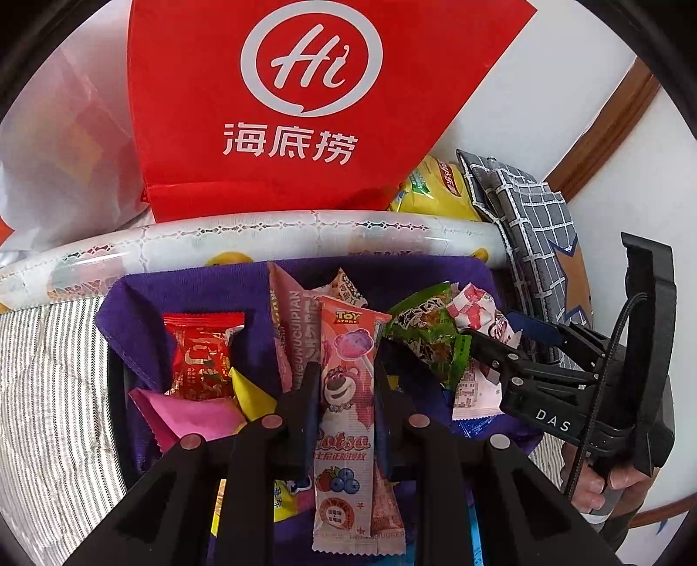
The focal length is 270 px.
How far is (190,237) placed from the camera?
14.8cm

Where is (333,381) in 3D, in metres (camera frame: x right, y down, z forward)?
(-0.005, 0.032, 0.105)

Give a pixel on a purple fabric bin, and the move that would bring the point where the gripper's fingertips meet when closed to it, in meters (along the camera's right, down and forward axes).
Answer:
(183, 288), offset (-0.104, -0.044, 0.021)

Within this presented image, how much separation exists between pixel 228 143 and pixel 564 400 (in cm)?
25.5

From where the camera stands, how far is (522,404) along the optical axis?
0.108 metres

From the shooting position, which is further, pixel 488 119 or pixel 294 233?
pixel 488 119

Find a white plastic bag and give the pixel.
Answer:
(52, 166)

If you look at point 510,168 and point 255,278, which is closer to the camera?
point 255,278

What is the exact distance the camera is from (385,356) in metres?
0.205

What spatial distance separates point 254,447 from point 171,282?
13.1 cm

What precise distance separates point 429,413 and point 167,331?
0.668ft

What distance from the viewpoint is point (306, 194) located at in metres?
0.208

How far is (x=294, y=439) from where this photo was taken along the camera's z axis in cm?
7.2

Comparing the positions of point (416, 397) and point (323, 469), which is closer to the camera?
point (323, 469)

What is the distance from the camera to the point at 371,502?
0.077 meters

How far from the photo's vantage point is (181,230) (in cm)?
14.7

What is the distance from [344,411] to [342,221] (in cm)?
13.9

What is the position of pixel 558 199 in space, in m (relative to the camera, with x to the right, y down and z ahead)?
(0.389, -0.187, 0.343)

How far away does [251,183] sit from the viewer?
7.25 inches
